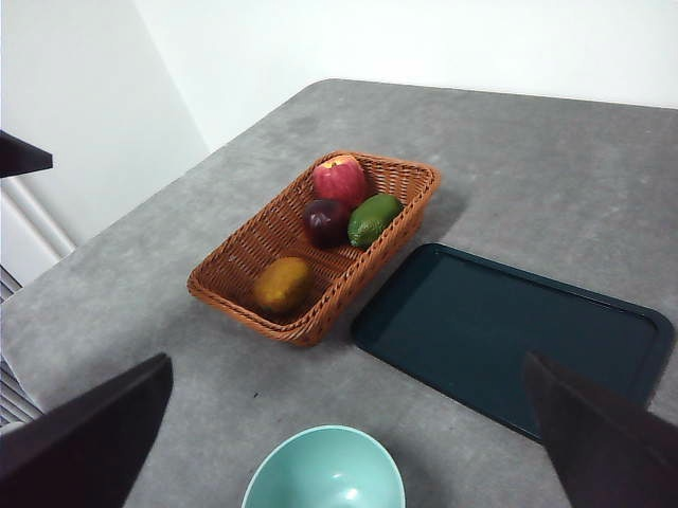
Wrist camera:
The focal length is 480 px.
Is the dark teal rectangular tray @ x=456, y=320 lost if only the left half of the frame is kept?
yes
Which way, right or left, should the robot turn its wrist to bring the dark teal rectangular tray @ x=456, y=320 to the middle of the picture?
right
